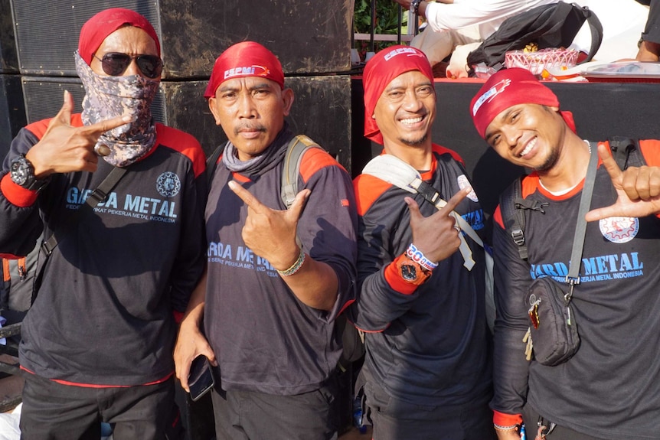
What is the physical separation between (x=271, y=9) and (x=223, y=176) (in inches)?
53.4

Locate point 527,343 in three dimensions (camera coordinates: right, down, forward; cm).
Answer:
(81, 50, 237)

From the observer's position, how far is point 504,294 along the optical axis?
2477 millimetres

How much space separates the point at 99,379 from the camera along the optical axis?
240 cm

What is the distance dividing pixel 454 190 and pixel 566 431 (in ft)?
3.44

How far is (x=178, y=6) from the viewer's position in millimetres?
3021

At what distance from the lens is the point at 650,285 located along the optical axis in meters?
2.10

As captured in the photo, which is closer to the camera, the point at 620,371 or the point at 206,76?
the point at 620,371

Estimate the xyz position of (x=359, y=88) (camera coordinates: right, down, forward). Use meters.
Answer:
(0.21, -0.94, 4.16)

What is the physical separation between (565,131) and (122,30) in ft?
6.03

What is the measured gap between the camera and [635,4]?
4.91 metres

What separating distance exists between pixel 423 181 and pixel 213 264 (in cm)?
95

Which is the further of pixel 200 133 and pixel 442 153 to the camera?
pixel 200 133

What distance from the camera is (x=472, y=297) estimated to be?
2480 mm

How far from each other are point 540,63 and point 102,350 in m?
3.01

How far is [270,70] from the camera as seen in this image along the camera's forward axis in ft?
8.05

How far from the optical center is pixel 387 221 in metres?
2.37

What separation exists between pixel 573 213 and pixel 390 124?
0.84 metres

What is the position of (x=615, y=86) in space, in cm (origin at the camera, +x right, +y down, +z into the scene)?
(144, -67, 293)

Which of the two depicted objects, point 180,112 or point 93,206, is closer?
point 93,206

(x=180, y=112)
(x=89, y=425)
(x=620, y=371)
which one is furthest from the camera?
(x=180, y=112)

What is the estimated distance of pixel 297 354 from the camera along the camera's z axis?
2346 mm

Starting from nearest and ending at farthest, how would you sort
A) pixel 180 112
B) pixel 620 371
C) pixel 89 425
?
pixel 620 371
pixel 89 425
pixel 180 112
